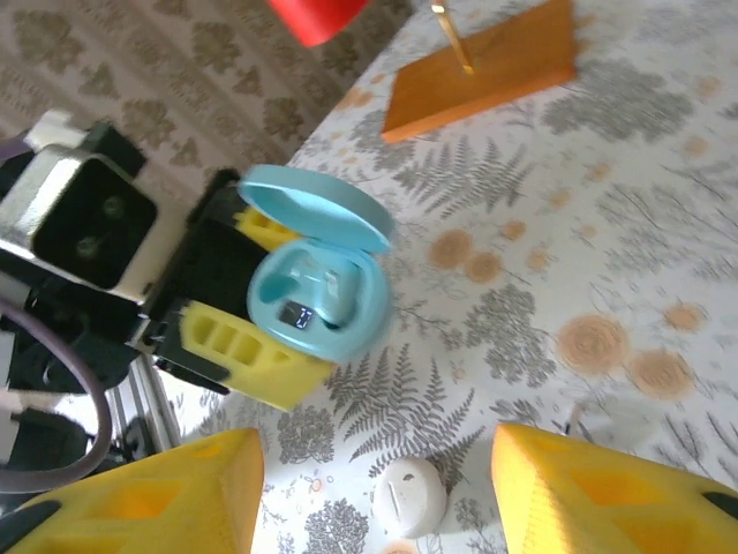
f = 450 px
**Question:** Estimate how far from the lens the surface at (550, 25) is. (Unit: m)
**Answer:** 0.449 metres

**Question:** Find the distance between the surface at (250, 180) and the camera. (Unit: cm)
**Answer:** 14.7 centimetres

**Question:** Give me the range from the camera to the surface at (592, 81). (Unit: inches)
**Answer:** 15.9 inches

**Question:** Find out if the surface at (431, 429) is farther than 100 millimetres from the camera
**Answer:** yes

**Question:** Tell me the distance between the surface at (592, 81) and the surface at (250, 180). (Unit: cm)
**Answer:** 37.9 centimetres

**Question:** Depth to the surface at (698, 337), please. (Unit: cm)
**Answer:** 25.7 centimetres

